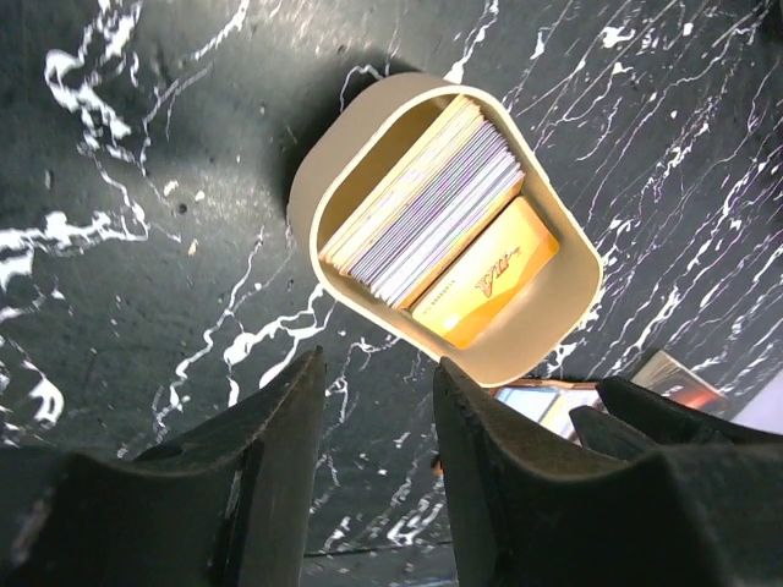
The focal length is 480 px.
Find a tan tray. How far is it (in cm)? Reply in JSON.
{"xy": [389, 115], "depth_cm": 16.8}
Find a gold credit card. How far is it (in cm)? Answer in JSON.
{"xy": [515, 247], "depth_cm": 26.6}
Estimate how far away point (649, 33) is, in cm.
25.2
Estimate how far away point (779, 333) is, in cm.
58.1
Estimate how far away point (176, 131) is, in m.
0.182
